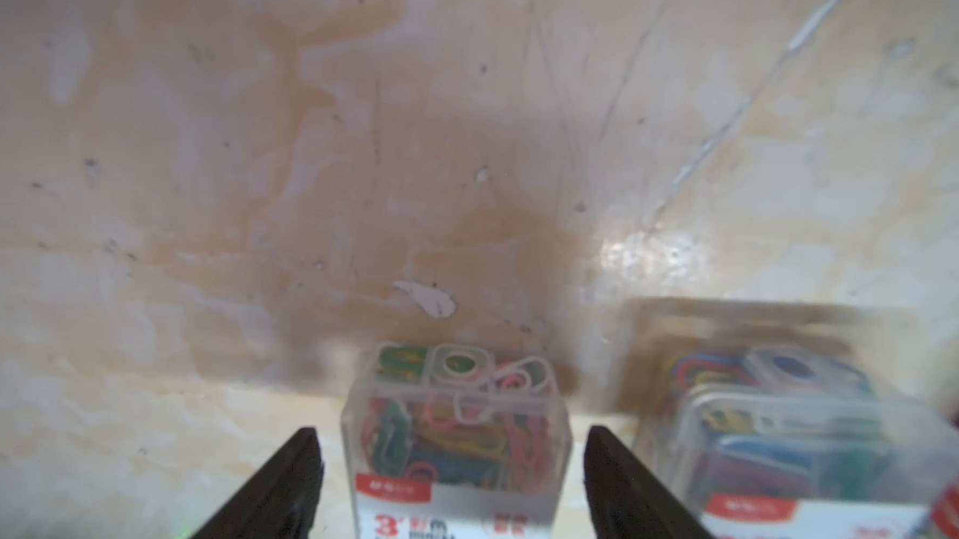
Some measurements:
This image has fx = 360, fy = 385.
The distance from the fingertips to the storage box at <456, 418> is 2.2 centimeters.
